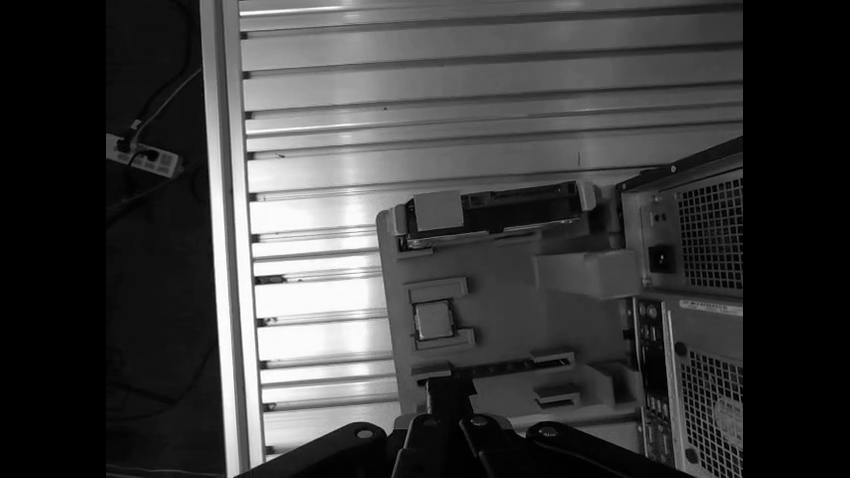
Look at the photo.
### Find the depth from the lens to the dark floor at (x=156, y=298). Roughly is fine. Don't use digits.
One thousand one hundred seventy-four millimetres.

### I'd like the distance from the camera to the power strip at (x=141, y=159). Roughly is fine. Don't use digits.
One thousand one hundred eighty-three millimetres.

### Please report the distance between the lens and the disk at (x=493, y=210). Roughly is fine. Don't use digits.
Two hundred twenty-four millimetres.

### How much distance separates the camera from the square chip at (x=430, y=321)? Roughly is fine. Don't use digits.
Three hundred fifty-eight millimetres.

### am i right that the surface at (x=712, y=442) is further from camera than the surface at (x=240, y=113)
No.

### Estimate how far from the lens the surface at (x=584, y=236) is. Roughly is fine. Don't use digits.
Three hundred seventy-five millimetres.

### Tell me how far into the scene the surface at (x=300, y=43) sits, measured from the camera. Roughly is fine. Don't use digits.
Three hundred eighty-six millimetres.

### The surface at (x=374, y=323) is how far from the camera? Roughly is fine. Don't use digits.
Three hundred seventy-five millimetres.

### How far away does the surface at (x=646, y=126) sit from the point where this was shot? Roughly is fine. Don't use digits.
Three hundred ninety millimetres.

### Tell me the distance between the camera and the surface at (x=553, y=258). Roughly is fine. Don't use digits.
Three hundred twenty-three millimetres.

